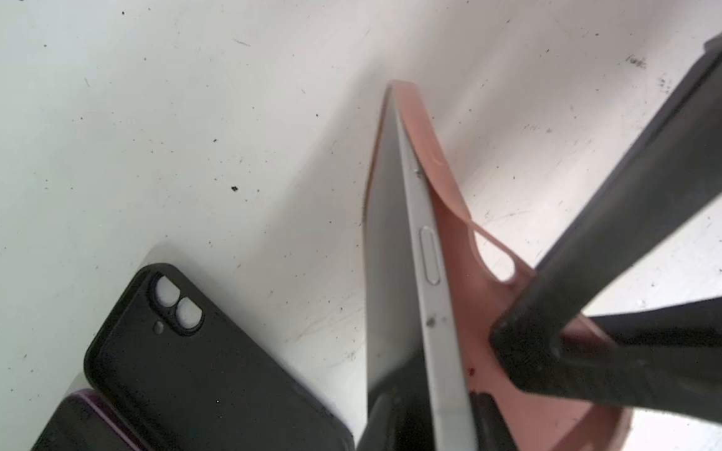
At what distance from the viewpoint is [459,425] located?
76mm

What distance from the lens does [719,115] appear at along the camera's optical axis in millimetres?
52

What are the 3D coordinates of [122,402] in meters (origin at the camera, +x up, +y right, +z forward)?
(-0.089, -0.126, 0.270)

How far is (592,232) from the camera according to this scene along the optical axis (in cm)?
7.3

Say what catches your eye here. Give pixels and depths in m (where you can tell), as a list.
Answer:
- pink phone case (446, 182)
- silver phone (416, 263): 0.101 m

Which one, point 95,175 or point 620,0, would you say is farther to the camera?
point 95,175

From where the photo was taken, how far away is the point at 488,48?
0.207 metres

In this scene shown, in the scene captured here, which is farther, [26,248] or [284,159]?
[26,248]

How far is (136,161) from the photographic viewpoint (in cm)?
27.7

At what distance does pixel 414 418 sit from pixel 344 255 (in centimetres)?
15.0

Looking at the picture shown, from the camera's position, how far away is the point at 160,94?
0.896 feet

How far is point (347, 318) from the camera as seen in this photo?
23.2 cm

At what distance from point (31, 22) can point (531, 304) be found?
361 millimetres

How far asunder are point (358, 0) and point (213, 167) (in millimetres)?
122

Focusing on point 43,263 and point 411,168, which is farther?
point 43,263

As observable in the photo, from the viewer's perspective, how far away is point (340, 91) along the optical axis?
235mm

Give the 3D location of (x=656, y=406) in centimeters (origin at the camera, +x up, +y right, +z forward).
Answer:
(-3.3, 5.8, 7.7)

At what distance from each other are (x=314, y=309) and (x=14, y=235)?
201 mm
